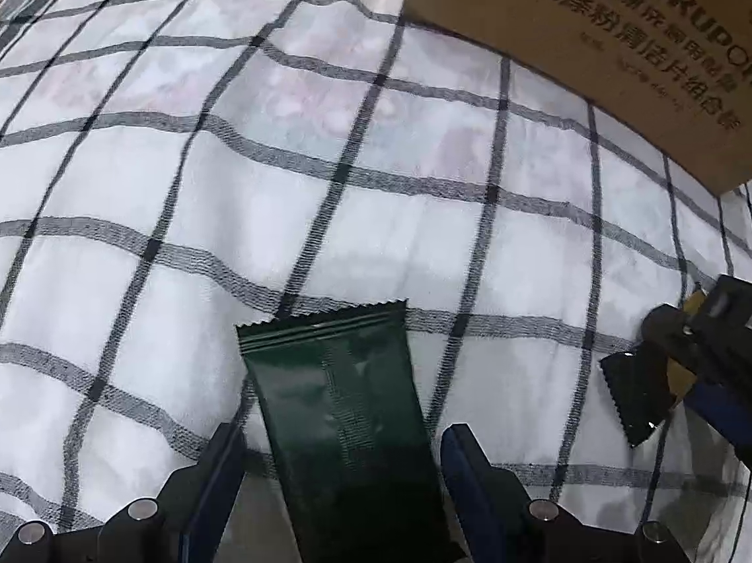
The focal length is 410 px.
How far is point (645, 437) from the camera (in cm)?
13.0
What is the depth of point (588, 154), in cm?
15.8
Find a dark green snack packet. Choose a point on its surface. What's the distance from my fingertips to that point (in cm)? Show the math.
Where the fingertips would meet: at (342, 434), depth ~ 13.1 cm
Dark green snack packet: at (351, 447), depth ~ 11.5 cm
Ahead = object depth - fingertip depth = 11.5 - 13.1 = -1.6 cm
Right of the fingertips ~ 0.3 cm
Down from the fingertips ~ 0.0 cm
Distance = sqrt(ahead**2 + right**2 + down**2) = sqrt((-1.6)**2 + 0.3**2 + 0.0**2) = 1.6 cm
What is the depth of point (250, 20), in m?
0.152
